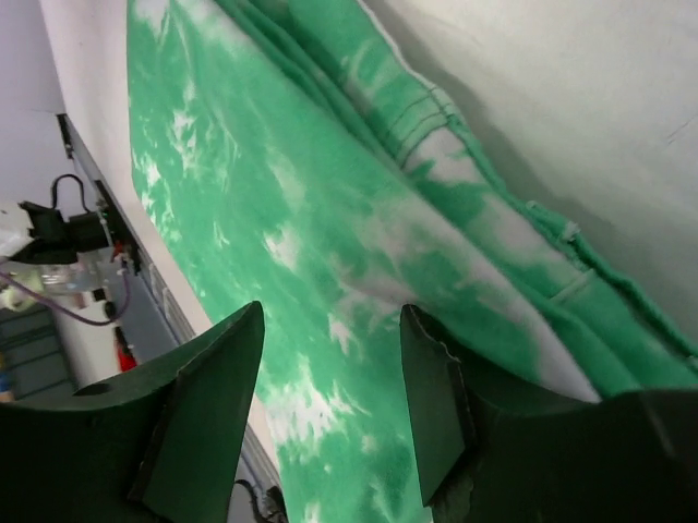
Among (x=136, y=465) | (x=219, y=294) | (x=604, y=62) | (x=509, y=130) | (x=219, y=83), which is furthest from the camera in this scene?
(x=219, y=294)

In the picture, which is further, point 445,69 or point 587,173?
point 445,69

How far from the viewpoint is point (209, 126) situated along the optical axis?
224 mm

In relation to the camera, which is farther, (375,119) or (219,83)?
(219,83)

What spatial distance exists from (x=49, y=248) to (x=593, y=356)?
2.410ft

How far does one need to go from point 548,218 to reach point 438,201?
30 millimetres

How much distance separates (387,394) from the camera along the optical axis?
16.2 centimetres

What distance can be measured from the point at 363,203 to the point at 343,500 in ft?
0.45

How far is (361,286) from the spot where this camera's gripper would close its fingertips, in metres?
0.02

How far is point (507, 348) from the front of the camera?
0.11 metres

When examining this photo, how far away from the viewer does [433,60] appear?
0.14 metres

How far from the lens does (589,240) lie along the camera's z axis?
0.11 meters

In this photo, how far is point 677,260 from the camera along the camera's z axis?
10.0 cm

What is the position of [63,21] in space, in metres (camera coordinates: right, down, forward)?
(-0.384, -0.332, 0.568)

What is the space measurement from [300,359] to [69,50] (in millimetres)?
651

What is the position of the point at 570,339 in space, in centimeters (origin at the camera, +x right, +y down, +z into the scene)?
(5.4, 1.7, 10.4)

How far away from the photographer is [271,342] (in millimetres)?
224

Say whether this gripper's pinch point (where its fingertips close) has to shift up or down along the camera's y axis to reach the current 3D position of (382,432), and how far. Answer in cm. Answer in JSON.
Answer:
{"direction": "down", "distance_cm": 4.9}

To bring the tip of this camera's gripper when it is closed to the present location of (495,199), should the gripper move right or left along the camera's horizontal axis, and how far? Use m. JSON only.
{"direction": "right", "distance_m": 0.046}

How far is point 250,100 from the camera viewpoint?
0.532 feet

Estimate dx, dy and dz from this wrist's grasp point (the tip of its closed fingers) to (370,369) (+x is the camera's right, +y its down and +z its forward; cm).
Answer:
(1.4, 2.3, 1.6)

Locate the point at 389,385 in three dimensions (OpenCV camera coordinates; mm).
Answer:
(15, 44, 160)

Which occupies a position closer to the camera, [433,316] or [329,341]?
[433,316]

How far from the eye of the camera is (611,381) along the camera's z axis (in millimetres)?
100

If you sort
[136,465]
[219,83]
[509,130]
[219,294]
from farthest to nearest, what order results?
1. [219,294]
2. [219,83]
3. [509,130]
4. [136,465]

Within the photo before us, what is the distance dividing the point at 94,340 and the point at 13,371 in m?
0.44

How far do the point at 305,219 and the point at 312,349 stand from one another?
0.06 m
